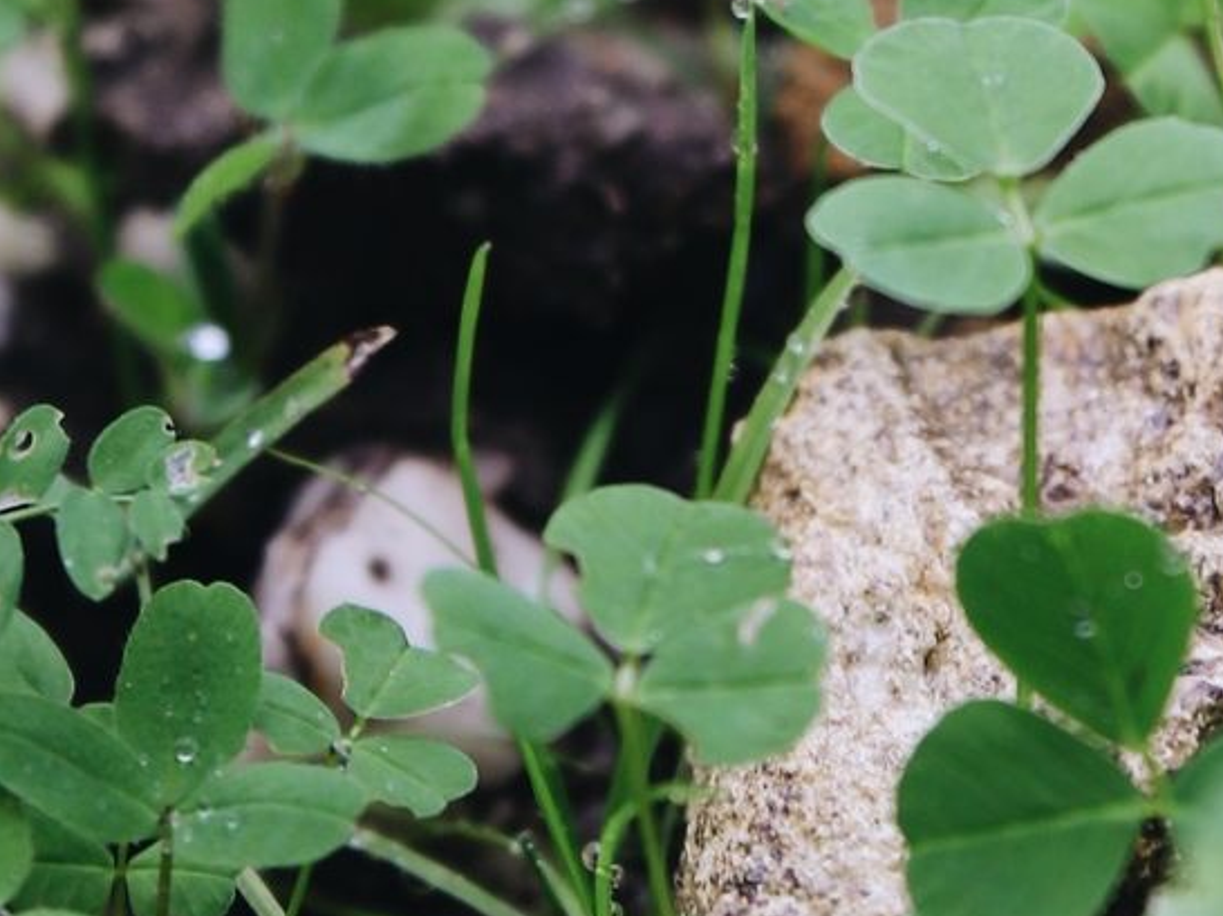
Q1. Which one's nearer, point (720,574) or point (473,363)?
A1. Point (720,574) is closer to the camera.

Q2. If I drew a straight line from the small white stone fragment at (395,578) to the white speckled rock at (1125,431), how long would it be? Use millimeters.
A2. Close to 47 mm.

Q3. From the camera's point of view, is the small white stone fragment at (395,578) more than 580 mm away? Yes or no?
A3. No

Q4. Quick check: how far is point (720,574) from point (187,695)? Use millimeters.
A4. Close to 32 mm.

Q5. How far off is the white speckled rock at (1125,431) from whoever took this picture? Use millimeters.
A5. Looks like 306 mm.

